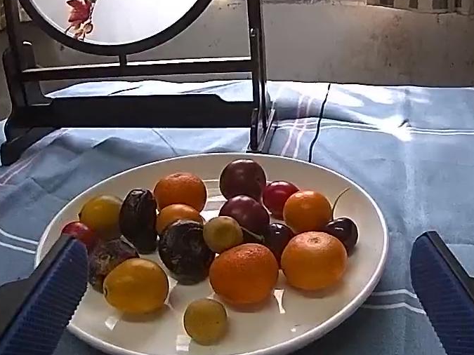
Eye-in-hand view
1. How wide do my fingers need to spread to hold the orange located at <246, 273>? Report lengths in cm. Roughly is fine.
4 centimeters
2. Which one is more distant from the lens: the orange located at <246, 273> or the black stand located at <35, 114>?
the black stand
3. Distance between the orange located at <246, 273> and the white plate located at <296, 317> please
Report lengths in cm. Roughly is fine.
4 centimeters
